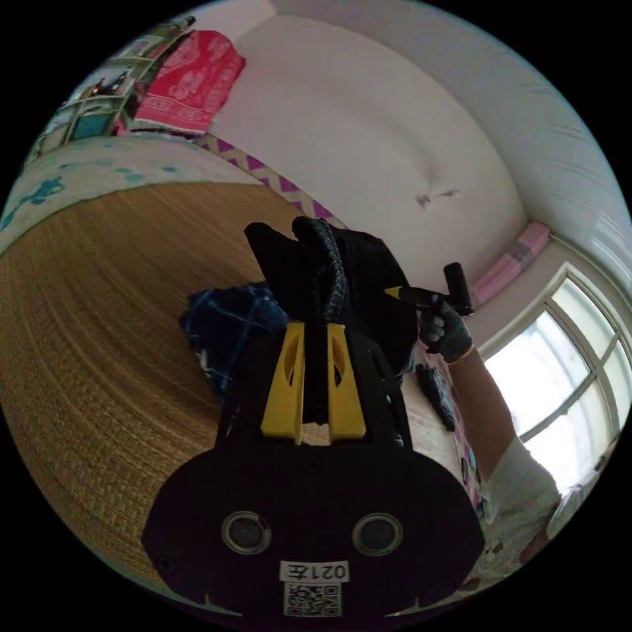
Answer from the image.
Q1. How far off is the point at (255, 318) from whoever took this picture?
a: 141 millimeters
b: 687 millimeters
c: 239 millimeters
d: 406 millimeters
A1. d: 406 millimeters

